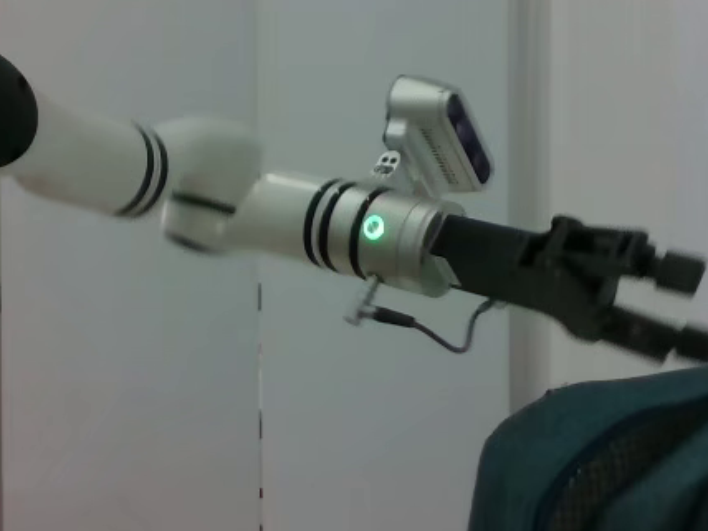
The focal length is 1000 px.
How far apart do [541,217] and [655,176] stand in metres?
0.39

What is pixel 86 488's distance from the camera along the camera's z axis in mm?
1566

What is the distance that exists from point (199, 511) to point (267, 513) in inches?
4.22

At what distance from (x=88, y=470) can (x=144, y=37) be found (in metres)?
0.67

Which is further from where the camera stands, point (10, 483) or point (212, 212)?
point (10, 483)

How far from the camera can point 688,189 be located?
0.99m

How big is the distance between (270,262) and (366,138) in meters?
0.24

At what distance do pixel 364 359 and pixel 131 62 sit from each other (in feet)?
1.90

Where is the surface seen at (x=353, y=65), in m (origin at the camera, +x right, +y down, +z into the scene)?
(-0.001, -0.304, 1.517)

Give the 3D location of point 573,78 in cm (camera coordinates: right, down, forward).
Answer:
(28.3, -24.2, 129.3)

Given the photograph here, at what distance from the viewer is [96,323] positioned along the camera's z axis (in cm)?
155.2

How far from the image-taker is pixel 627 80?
1.14 m

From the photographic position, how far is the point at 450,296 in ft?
4.96

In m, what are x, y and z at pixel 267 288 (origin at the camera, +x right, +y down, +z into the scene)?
(-0.135, 0.036, 1.555)

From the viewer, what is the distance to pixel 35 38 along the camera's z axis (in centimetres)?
151.8

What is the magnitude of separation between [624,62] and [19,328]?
97.2 cm

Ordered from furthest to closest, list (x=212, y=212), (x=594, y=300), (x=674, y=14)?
(x=674, y=14) → (x=212, y=212) → (x=594, y=300)

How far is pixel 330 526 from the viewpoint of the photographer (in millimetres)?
1559

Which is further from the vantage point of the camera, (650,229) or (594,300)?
(650,229)

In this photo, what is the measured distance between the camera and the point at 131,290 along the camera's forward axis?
1552mm

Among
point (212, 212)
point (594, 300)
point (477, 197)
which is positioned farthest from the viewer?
point (477, 197)

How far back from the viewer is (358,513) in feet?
5.08

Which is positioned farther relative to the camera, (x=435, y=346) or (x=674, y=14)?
(x=435, y=346)
